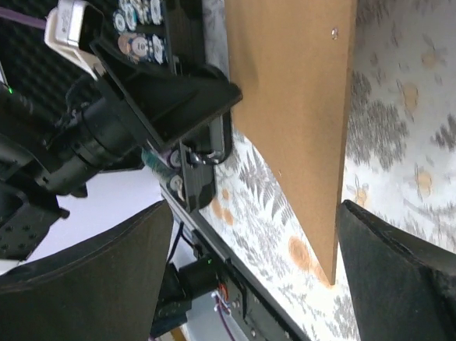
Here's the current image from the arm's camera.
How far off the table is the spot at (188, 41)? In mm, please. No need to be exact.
It's 27 mm up.
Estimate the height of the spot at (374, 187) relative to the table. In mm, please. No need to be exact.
Its height is 0 mm.
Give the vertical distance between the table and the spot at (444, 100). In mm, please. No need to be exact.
It's 0 mm up.
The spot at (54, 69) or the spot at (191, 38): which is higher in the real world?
The spot at (54, 69) is higher.
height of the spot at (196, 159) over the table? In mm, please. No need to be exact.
Its height is 40 mm.
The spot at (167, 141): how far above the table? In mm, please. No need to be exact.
It's 127 mm up.
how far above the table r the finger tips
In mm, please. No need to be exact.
The drop is 139 mm.
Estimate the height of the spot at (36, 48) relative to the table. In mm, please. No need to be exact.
It's 189 mm up.
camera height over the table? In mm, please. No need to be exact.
The camera is at 208 mm.
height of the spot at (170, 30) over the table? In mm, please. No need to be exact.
It's 50 mm up.
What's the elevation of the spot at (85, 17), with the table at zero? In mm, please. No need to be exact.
It's 153 mm up.
